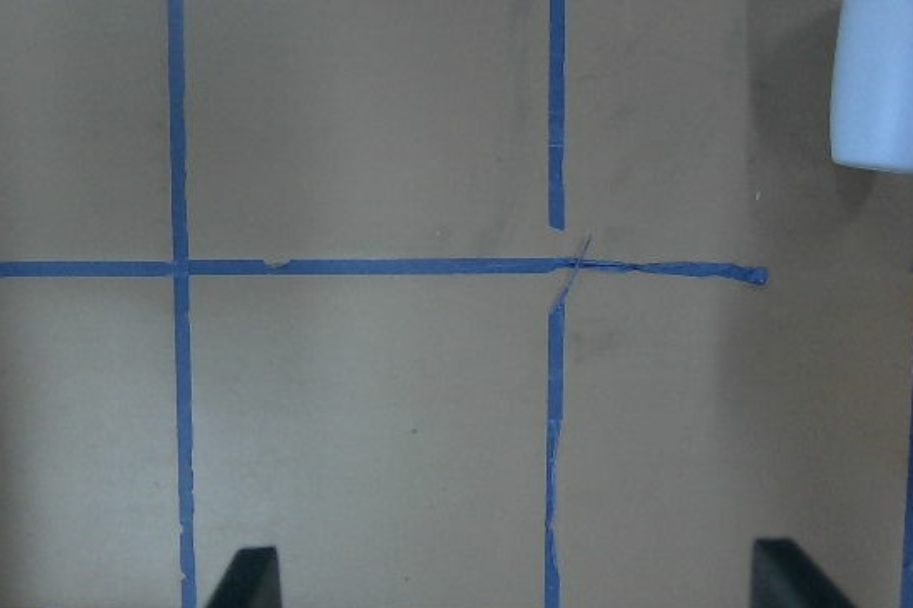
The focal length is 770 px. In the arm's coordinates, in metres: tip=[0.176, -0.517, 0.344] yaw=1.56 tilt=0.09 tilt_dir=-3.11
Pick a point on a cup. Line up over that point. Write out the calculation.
Cup: pixel (910, 25)
Going straight down, the gripper lands at: (479, 365)
Error right in the picture ≈ 0.238 m
Error up in the picture ≈ 0.189 m
Picture right, in the arm's axes = (cos(yaw), sin(yaw)) = (cos(1.56), sin(1.56)) = (0.011, 1.000)
Picture up, in the arm's axes = (-sin(yaw), cos(yaw)) = (-1.000, 0.011)
Move = error right × picture right + error up × picture up = 0.238 × (0.011, 1.000) + 0.189 × (-1.000, 0.011) = (-0.186, 0.240) m
Goal = tip + move = (0.176, -0.517) + (-0.186, 0.240) = (-0.010, -0.277) m
Distance to move = √((-0.186)² + 0.240²) = 0.304 m
Already lined up (within 0.02 m)? 0.304 ≥ 0.02, so no
